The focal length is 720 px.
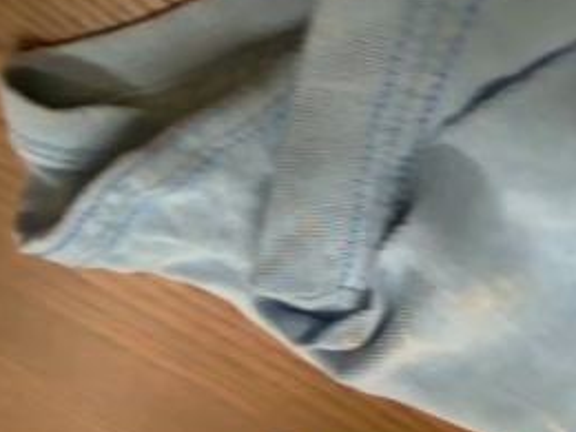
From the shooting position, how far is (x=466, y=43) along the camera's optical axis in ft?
0.36

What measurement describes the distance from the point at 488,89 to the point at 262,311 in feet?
0.21

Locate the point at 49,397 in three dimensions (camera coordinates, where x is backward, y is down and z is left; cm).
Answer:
(-25.2, 6.2, 8.0)

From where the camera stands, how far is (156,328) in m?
0.21

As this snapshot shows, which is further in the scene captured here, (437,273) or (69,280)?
(69,280)

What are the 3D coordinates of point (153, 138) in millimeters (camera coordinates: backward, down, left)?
(-142, -15, 25)

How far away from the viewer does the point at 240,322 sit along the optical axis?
20.1 centimetres

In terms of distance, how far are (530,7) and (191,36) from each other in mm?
65

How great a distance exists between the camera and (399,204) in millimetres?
129

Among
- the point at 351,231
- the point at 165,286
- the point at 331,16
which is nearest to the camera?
the point at 331,16

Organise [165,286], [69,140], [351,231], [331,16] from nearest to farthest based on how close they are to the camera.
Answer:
[331,16], [351,231], [69,140], [165,286]

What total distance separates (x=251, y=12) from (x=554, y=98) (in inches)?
2.24

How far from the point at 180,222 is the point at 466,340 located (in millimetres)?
63

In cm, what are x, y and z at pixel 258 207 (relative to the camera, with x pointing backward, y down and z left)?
(-14.3, -0.2, 0.5)

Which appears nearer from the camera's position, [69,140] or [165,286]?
[69,140]

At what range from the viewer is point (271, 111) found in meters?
0.13

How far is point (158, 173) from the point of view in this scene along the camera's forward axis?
0.462 ft

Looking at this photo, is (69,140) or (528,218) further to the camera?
(69,140)

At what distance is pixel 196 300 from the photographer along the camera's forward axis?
0.20 m

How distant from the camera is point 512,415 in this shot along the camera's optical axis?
0.16m

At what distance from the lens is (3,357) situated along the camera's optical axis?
240mm
